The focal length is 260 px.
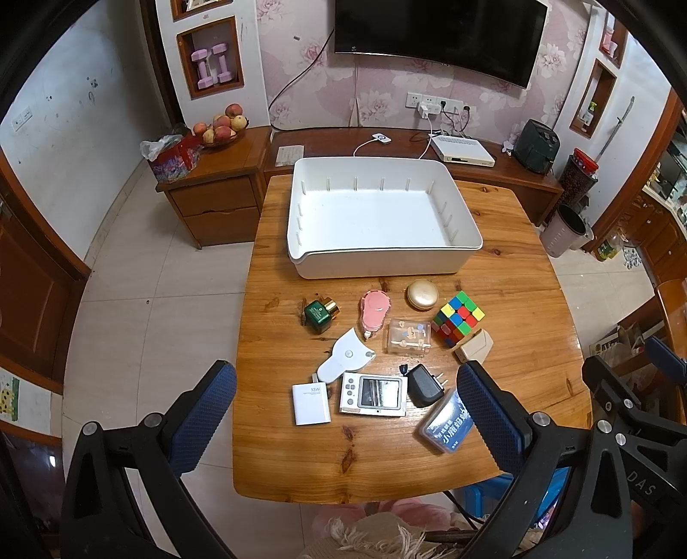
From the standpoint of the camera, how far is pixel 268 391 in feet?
1.138

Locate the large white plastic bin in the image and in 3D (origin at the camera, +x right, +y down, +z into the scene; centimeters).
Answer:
[378, 265], at (5.3, -3.5, 40.4)

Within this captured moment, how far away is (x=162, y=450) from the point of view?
0.053 m

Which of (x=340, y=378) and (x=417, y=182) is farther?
(x=417, y=182)

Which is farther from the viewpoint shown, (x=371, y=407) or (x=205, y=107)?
(x=205, y=107)

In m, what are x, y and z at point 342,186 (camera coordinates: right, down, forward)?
(-0.002, -0.217, 0.537)

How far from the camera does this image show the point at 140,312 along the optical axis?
107.7 cm

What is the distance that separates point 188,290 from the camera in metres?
1.152

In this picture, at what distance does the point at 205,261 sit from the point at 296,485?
4.030 feet

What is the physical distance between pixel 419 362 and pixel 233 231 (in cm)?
112.5

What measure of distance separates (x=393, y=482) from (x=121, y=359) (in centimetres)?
137.1

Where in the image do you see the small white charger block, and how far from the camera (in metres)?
(310,404), 0.317 metres

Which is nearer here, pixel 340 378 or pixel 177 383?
pixel 340 378

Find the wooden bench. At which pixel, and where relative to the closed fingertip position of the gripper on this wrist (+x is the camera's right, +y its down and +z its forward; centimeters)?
(528,275), offset (38.8, -6.0, 32.6)

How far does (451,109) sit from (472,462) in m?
1.547

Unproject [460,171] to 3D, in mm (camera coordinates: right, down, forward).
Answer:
(554, -554, 1083)

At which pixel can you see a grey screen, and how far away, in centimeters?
(374, 394), 32.8 centimeters

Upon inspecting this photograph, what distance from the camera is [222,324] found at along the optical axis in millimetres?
1076

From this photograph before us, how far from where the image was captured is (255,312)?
406 millimetres

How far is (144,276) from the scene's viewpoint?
118.6cm

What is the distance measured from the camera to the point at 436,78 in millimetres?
976
